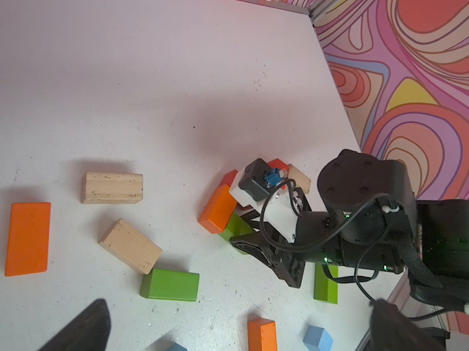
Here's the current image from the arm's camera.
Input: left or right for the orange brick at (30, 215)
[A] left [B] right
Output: [A]
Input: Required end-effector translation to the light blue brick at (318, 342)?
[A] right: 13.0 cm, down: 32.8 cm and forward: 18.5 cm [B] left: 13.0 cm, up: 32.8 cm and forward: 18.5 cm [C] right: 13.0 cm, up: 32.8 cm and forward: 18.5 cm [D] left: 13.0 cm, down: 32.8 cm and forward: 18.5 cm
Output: [A]
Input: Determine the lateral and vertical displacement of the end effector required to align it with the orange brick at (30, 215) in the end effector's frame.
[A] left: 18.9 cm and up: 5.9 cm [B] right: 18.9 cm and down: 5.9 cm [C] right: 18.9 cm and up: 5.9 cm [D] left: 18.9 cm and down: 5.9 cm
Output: [D]
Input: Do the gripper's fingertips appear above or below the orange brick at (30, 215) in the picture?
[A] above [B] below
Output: [B]
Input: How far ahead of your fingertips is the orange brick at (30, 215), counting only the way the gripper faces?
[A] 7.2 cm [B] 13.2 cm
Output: [B]
